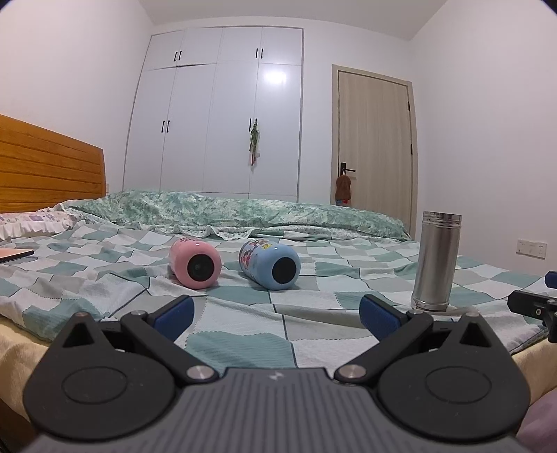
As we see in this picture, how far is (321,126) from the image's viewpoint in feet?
7.508

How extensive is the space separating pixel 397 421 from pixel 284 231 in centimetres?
103.7

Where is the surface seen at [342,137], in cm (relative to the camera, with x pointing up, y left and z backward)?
(87.7, -59.0, -230.6)

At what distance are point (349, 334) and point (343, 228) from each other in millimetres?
893

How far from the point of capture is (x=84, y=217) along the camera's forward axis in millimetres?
974

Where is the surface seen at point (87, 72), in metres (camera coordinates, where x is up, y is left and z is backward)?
(1.237, 1.502, -1.335)

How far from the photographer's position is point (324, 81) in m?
2.248

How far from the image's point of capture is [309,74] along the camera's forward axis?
7.327ft

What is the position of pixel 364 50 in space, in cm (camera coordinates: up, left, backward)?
(195.8, -91.6, -222.3)

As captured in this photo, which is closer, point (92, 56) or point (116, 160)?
point (92, 56)

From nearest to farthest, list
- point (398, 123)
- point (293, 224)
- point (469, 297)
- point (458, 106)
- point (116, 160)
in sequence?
point (469, 297)
point (293, 224)
point (458, 106)
point (116, 160)
point (398, 123)

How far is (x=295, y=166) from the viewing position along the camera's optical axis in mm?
2311

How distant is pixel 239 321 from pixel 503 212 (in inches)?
72.97

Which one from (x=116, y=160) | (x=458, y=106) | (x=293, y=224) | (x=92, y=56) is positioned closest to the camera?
(x=293, y=224)

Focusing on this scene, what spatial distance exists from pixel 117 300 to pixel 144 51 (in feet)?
9.942

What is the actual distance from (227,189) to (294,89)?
1.157m

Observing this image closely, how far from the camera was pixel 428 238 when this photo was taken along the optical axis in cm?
33.0

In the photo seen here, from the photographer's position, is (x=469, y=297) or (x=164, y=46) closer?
(x=469, y=297)

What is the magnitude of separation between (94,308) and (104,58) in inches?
93.43

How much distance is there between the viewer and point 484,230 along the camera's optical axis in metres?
1.466

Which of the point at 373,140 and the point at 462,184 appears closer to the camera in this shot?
the point at 462,184

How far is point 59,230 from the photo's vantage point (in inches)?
31.64

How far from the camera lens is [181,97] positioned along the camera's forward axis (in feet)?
7.203
